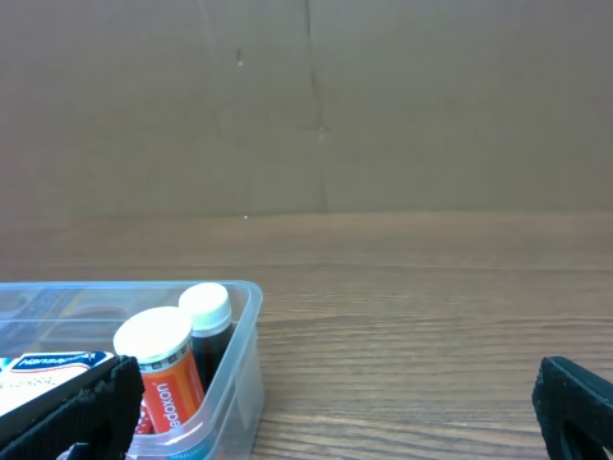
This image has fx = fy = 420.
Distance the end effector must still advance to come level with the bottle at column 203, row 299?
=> About 14.1 cm
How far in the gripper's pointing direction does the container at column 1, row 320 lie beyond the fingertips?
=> About 19.9 cm
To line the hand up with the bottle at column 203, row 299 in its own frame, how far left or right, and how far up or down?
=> 8.0 cm to the left, 7.4 cm down
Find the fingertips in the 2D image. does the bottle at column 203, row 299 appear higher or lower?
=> Higher
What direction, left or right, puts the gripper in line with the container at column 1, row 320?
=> Left
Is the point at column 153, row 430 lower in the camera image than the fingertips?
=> Yes
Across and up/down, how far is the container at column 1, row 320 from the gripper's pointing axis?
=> 27.0 cm to the left, 13.6 cm down
